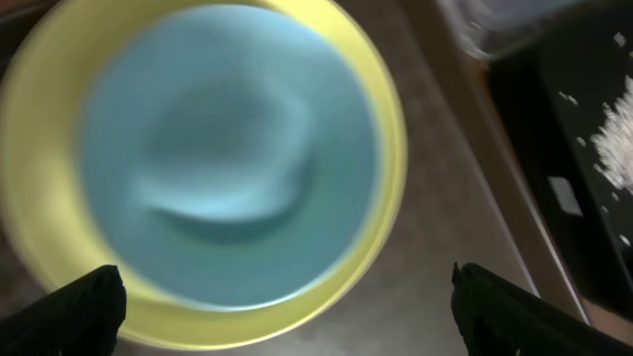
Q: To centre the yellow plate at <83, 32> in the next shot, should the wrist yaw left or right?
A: left
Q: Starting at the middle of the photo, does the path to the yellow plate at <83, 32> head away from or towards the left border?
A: towards
